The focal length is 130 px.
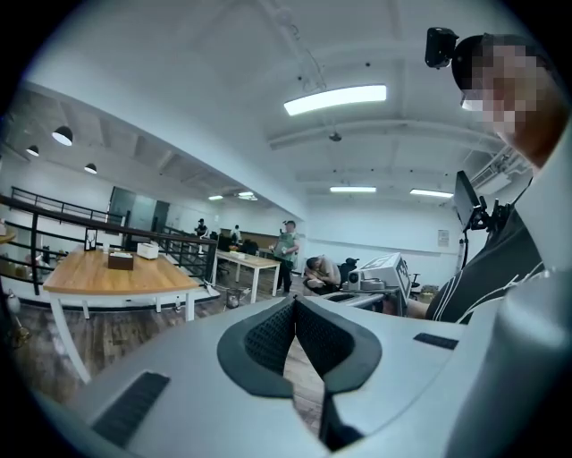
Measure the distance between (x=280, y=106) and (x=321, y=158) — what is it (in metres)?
1.725

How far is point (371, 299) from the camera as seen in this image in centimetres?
14.8

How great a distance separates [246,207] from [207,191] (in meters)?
2.182

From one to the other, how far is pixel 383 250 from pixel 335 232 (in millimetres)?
1786

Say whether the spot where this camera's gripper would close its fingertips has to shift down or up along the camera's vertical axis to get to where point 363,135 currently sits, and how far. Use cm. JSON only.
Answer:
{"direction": "up", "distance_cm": 189.6}

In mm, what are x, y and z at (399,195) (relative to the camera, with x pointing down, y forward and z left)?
(-1167, 3810, -3711)

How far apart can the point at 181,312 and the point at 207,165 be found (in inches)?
89.23

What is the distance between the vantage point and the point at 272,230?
5.506 m

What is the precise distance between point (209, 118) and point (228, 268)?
12.900 feet

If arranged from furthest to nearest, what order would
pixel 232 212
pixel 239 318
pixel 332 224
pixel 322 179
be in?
pixel 232 212 → pixel 332 224 → pixel 322 179 → pixel 239 318

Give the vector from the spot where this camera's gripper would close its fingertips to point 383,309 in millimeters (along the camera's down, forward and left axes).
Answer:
(63, 46, -126)

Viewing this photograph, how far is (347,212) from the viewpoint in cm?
466.6

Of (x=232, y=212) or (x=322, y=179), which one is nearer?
(x=322, y=179)

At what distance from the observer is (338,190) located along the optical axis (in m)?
3.611

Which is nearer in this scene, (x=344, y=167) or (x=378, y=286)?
(x=378, y=286)

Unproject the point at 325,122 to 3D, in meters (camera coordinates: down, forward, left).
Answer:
(-2.209, 2.328, -0.720)

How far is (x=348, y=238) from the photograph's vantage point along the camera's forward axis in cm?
452.6

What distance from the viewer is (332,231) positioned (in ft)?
15.718

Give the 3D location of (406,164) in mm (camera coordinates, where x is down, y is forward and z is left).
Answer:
(-1710, 2685, -3001)

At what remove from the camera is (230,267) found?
4202 millimetres

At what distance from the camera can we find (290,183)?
4.200 meters

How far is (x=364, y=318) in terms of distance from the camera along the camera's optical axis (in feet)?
0.227

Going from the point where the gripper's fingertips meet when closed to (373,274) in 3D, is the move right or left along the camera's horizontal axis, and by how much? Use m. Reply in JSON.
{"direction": "right", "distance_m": 0.123}

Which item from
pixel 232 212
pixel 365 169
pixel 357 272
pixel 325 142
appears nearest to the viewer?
pixel 357 272

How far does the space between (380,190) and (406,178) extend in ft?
3.157

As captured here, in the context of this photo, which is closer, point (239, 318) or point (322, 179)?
point (239, 318)

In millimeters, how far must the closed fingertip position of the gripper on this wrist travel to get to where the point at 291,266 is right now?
3053
